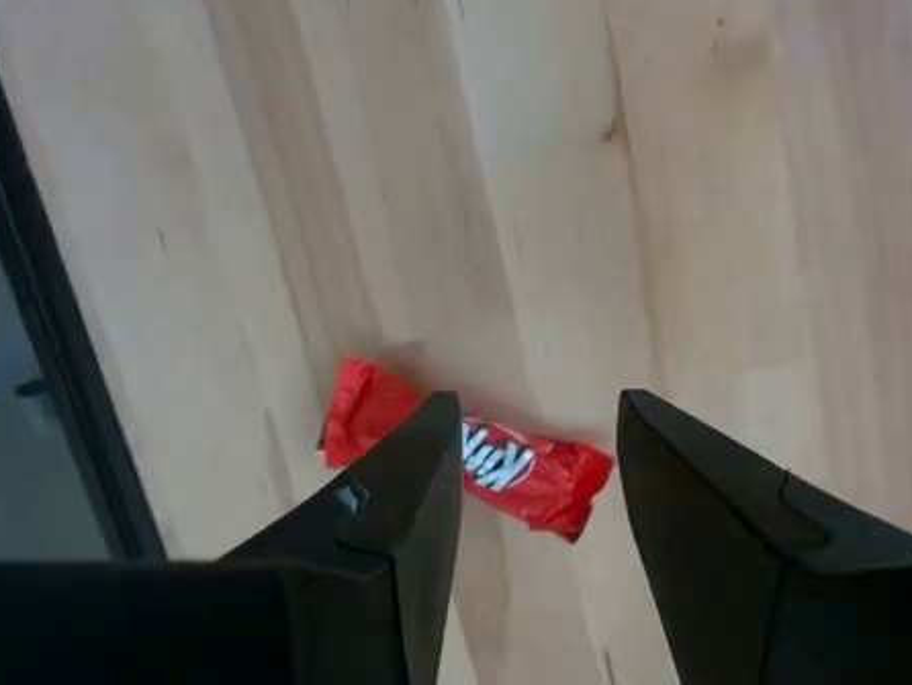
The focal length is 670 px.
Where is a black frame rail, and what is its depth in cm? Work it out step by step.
Position in the image: (37, 299)
Edge pixels: (3, 261), (55, 242)
Size in the image = √((55 - 3)² + (261 - 242)²) = 55 px
True size ≈ 1.8 cm
Depth = focal length · true size / size in the image = 670 · 1.8 / 55 = 21.9 cm
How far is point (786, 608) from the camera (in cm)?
6.0
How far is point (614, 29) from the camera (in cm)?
19.4
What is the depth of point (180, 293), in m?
0.22
